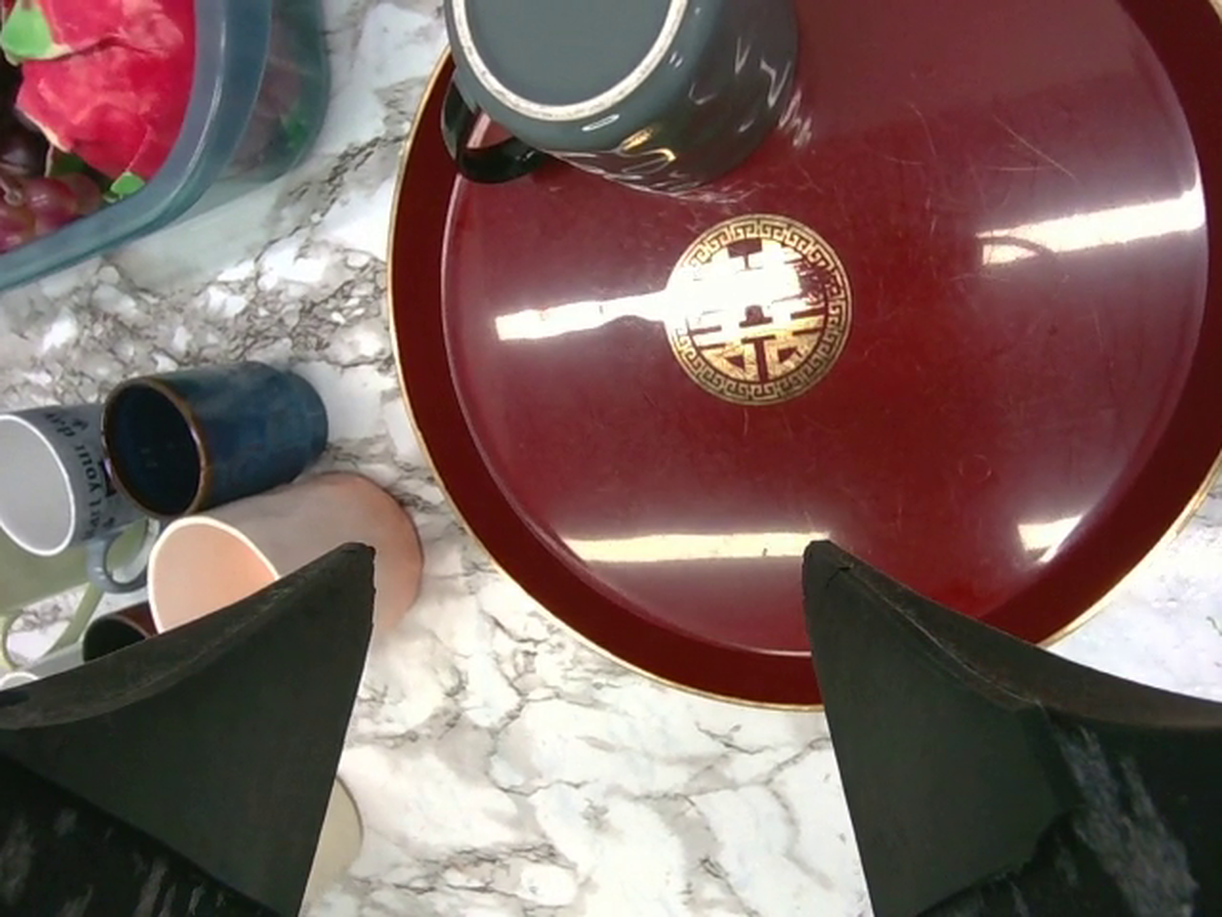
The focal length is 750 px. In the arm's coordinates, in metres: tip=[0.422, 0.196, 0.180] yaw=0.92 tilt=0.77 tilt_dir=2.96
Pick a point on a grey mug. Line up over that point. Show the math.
Grey mug: at (652, 94)
Spot straight below the gripper: (761, 438)
Error right in the picture ≈ -0.012 m
Error up in the picture ≈ 0.104 m
Picture right, in the arm's axes = (cos(yaw), sin(yaw)) = (cos(0.92), sin(0.92)) = (0.606, 0.796)
Picture up, in the arm's axes = (-sin(yaw), cos(yaw)) = (-0.796, 0.606)
Move = error right × picture right + error up × picture up = -0.012 × (0.606, 0.796) + 0.104 × (-0.796, 0.606) = (-0.090, 0.053) m
New position = tip + move = (0.422, 0.196) + (-0.090, 0.053) = (0.332, 0.249) m
Distance to move = √((-0.090)² + 0.053²) = 0.104 m
Already lined up (within 0.02 m)? 0.104 ≥ 0.02, so no
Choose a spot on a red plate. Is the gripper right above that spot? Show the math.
Red plate: at (923, 342)
Spot straight below the gripper: (761, 438)
Error right in the picture ≈ 0.056 m
Error up in the picture ≈ 0.037 m
Picture right, in the arm's axes = (cos(yaw), sin(yaw)) = (cos(0.92), sin(0.92)) = (0.606, 0.796)
Picture up, in the arm's axes = (-sin(yaw), cos(yaw)) = (-0.796, 0.606)
Move = error right × picture right + error up × picture up = 0.056 × (0.606, 0.796) + 0.037 × (-0.796, 0.606) = (0.004, 0.067) m
New position = tip + move = (0.422, 0.196) + (0.004, 0.067) = (0.426, 0.263) m
Distance to move = √(0.004² + 0.067²) = 0.067 m
Lined up (within 0.02 m)? 0.067 ≥ 0.02, so no
